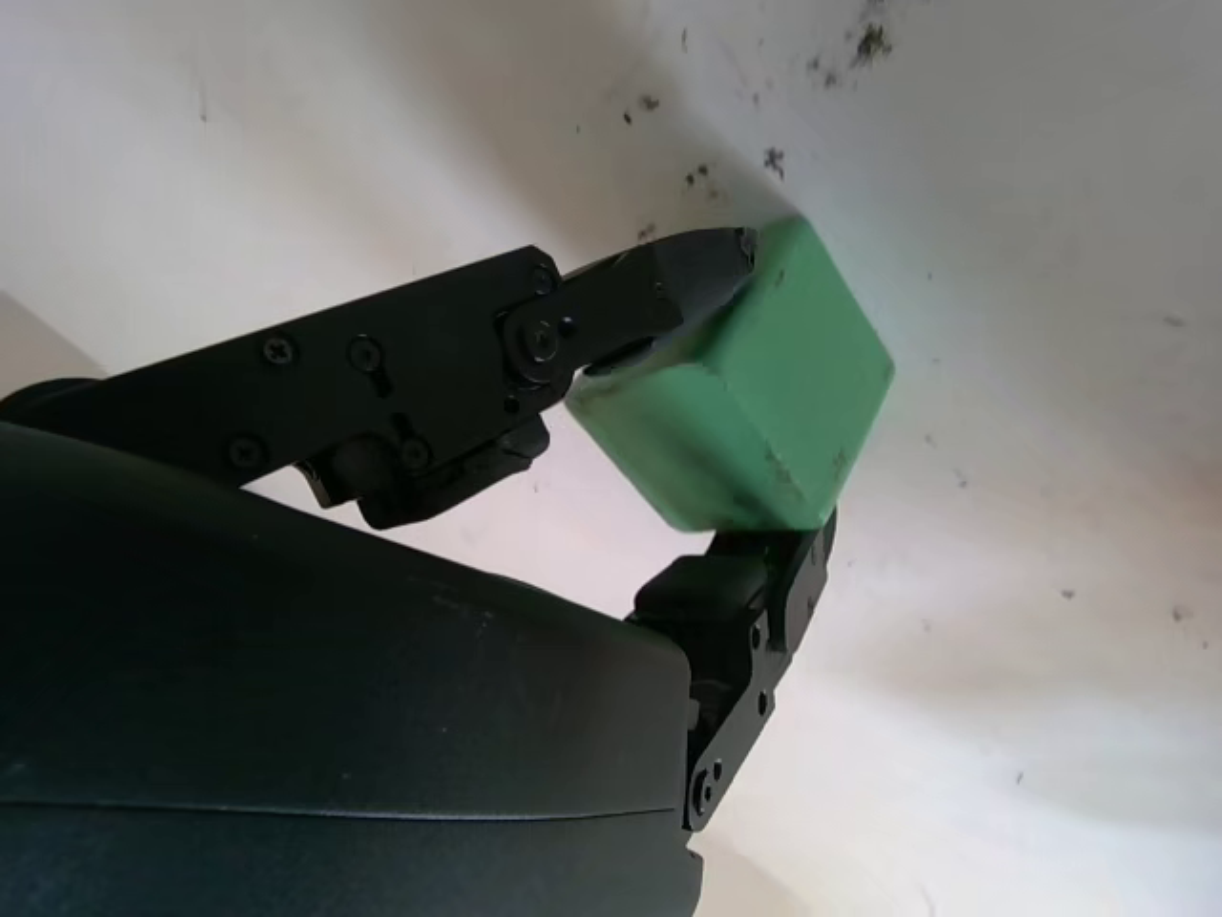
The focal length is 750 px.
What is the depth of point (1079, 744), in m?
0.26
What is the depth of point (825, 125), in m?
0.14
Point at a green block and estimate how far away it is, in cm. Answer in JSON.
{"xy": [778, 381], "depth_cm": 13.9}
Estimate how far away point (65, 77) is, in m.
0.27
